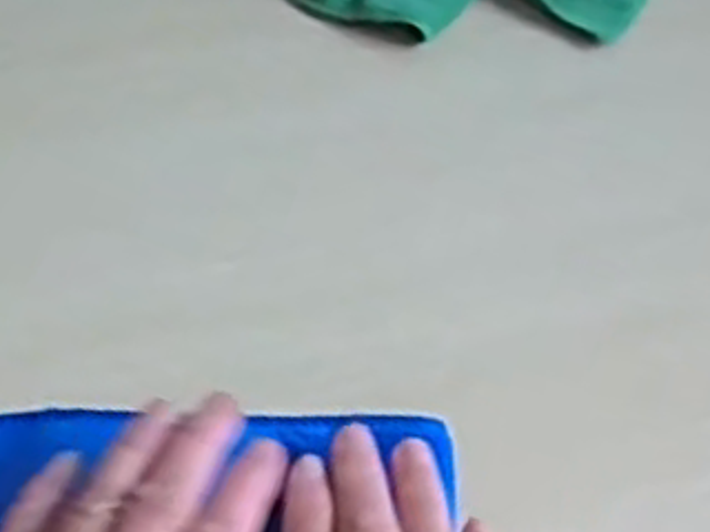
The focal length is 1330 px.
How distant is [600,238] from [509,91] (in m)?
0.098

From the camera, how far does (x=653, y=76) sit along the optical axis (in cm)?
63.5

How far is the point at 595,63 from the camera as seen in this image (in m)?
0.643

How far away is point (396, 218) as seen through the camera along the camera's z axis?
57.7cm

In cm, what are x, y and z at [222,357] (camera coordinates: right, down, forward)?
(-5.2, 3.6, 53.7)

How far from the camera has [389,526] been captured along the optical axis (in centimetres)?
42.0

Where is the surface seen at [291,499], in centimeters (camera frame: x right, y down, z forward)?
(-2.0, 7.4, 43.0)

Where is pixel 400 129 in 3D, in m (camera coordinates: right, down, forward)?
(0.021, -0.063, 0.609)

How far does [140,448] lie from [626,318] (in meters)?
0.215

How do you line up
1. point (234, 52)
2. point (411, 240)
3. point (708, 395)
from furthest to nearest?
point (234, 52) > point (411, 240) > point (708, 395)

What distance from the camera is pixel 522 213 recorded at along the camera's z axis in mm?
579

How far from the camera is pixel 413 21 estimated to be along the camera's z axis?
649mm

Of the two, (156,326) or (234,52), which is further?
(234,52)

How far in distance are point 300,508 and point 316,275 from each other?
0.148m

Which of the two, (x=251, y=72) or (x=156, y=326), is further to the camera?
(x=251, y=72)

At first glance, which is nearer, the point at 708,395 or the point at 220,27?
the point at 708,395

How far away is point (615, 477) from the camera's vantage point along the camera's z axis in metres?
0.491

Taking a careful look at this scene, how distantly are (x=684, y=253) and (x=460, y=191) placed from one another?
0.334ft

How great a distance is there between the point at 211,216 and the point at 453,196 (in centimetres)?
10.6

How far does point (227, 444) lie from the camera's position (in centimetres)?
43.2

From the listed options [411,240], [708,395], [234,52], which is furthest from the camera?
[234,52]

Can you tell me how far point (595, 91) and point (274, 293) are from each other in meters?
0.192

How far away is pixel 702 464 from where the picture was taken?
1.616 feet
